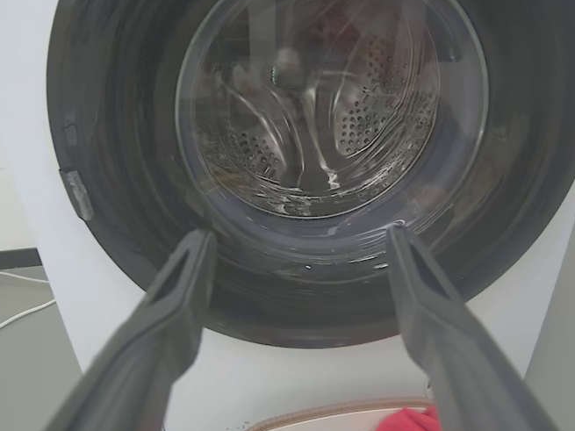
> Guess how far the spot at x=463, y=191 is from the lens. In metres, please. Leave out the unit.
0.451
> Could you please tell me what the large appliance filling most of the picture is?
It is a white front-loading washing machine.
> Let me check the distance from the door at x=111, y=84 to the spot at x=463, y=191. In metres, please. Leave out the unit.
0.353
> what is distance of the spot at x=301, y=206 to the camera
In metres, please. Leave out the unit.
0.500
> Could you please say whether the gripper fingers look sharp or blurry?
Somewhat blurry.
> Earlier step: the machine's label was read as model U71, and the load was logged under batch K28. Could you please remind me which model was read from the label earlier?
Model U71.
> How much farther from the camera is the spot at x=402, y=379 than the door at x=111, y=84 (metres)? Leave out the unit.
0.233
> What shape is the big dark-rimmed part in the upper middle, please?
Round.
